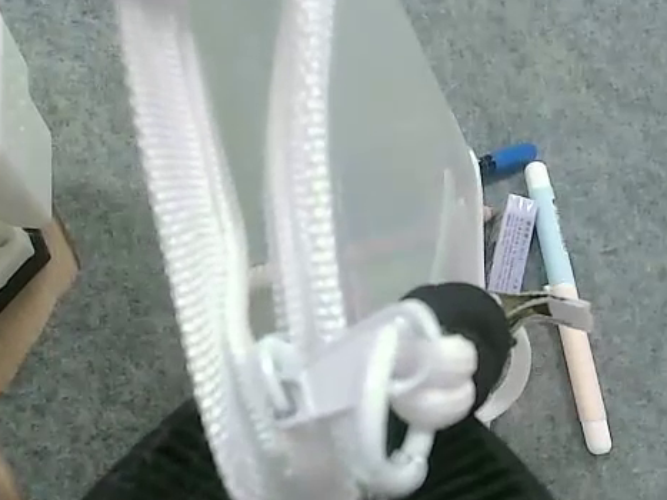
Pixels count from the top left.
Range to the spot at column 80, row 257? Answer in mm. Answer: 277 mm
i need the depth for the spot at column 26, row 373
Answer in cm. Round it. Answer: 26 cm
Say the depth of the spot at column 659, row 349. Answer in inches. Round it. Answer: 12 in
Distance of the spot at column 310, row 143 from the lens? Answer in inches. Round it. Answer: 4 in
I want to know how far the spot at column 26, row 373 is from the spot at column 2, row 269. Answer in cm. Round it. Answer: 4 cm
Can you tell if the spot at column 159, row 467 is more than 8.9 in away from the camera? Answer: No
